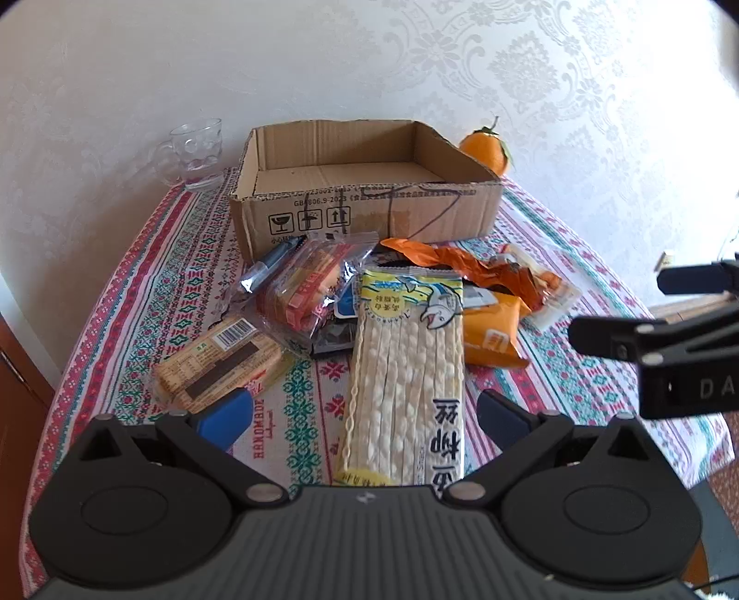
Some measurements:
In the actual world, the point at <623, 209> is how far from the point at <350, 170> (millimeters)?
Somewhere around 744 mm.
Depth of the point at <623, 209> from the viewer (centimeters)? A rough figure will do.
The camera is 70 cm from the point at <623, 209>.
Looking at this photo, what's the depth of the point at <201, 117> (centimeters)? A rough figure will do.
It's about 43 cm away.
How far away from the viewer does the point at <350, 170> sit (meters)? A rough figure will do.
It's roughly 0.47 m from the lens.
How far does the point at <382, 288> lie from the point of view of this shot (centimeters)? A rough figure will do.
The camera is 22 cm from the point at <382, 288>.
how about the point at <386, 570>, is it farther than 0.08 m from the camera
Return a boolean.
False
